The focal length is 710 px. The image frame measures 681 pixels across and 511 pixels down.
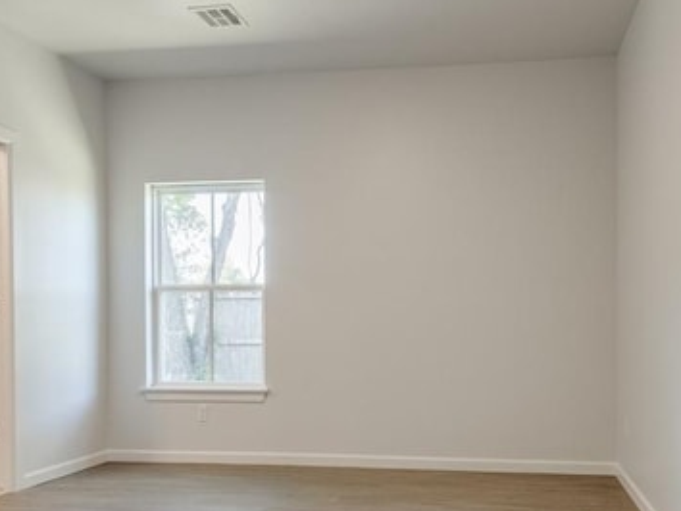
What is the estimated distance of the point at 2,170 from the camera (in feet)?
14.2

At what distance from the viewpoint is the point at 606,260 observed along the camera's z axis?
15.4 feet

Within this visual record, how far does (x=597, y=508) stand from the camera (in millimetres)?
3694

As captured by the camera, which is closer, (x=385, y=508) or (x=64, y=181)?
(x=385, y=508)

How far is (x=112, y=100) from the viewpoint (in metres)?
5.48

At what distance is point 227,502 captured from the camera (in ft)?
12.9

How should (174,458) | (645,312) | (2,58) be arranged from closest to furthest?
(645,312), (2,58), (174,458)

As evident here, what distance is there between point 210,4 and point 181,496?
9.22 ft

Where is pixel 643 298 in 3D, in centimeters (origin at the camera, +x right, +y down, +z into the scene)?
(161, 23, 369)

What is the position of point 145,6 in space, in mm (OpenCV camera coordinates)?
(-1084, -1373, 4122)

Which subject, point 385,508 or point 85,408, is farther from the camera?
point 85,408

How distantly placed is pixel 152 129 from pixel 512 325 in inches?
118

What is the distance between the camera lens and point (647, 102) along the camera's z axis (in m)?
3.71

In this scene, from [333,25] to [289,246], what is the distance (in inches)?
60.9

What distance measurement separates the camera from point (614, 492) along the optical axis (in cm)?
404

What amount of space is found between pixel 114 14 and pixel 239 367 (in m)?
2.47

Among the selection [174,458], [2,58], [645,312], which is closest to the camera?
[645,312]

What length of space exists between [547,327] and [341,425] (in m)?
1.59

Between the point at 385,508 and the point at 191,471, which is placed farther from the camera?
the point at 191,471

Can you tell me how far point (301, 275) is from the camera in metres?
5.08

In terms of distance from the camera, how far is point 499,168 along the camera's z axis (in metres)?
4.88

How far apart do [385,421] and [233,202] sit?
1.97m

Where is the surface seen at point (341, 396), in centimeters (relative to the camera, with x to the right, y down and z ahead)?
(1, 101, 495)
